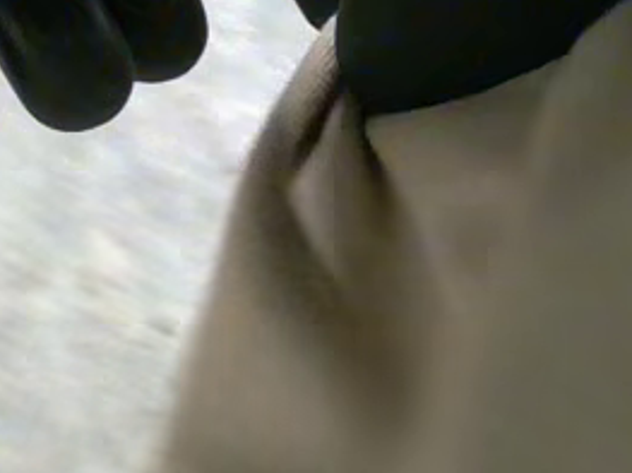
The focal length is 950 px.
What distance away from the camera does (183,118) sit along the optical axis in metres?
0.754

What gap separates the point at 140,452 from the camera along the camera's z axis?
2.020ft

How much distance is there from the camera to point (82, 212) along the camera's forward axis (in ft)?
2.198

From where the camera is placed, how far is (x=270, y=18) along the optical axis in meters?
0.859

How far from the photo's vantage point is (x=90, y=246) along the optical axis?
0.660 m

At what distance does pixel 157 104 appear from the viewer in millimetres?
746

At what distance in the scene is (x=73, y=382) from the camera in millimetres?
611
